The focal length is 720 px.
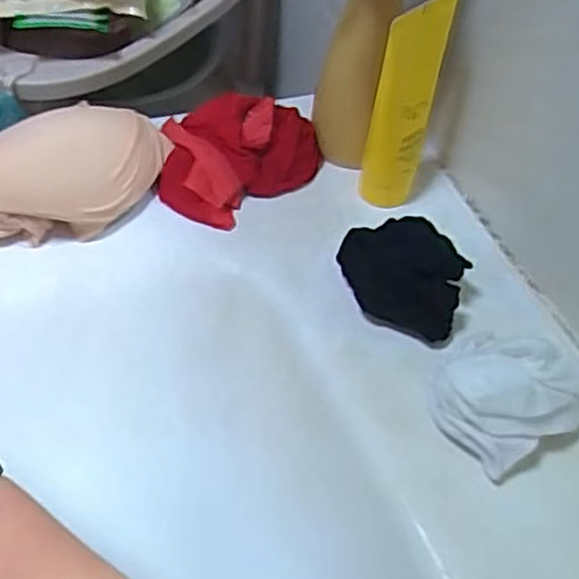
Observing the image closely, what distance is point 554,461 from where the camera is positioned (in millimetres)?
426

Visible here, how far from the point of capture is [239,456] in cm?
47.3

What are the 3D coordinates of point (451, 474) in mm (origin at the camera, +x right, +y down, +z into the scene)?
(87, 101, 422)

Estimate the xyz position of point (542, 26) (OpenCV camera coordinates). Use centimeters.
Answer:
(14.7, -15.5, 43.1)

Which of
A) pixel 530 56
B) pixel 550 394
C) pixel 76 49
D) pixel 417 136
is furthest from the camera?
pixel 76 49

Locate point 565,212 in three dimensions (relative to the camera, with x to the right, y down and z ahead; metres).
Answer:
(0.164, -0.048, 0.455)

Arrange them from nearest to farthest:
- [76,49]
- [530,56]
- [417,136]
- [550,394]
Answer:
[550,394], [530,56], [417,136], [76,49]

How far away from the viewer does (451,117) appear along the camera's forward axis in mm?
549

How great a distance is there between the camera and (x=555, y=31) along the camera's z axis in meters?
0.421

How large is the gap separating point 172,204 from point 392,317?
0.179 meters

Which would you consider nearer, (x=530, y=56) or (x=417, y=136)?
(x=530, y=56)

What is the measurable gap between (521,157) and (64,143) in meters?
0.308

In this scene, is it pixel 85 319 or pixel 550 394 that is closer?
pixel 550 394

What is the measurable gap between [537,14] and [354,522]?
1.036 ft

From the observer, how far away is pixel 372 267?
460mm

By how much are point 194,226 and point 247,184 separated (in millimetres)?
50

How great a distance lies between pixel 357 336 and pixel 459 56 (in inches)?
8.51

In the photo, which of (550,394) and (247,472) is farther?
(247,472)

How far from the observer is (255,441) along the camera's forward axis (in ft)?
1.547

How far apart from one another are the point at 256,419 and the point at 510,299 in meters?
0.184

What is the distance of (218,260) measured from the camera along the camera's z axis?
506mm

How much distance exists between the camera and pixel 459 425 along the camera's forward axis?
0.414 meters

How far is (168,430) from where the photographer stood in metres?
0.483
